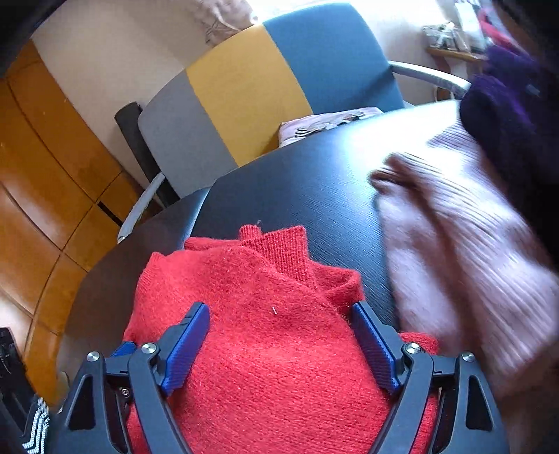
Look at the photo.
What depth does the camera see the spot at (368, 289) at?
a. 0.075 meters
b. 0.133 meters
b. 0.133 meters
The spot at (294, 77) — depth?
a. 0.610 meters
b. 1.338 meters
a. 0.610 meters
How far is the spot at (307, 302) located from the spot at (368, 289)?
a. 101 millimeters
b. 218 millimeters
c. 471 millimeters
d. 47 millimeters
d. 47 millimeters
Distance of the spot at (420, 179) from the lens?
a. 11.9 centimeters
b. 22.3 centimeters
a. 11.9 centimeters
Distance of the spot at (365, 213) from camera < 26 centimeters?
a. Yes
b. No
a. Yes
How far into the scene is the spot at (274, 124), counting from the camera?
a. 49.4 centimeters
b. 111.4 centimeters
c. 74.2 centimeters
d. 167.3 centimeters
c. 74.2 centimeters
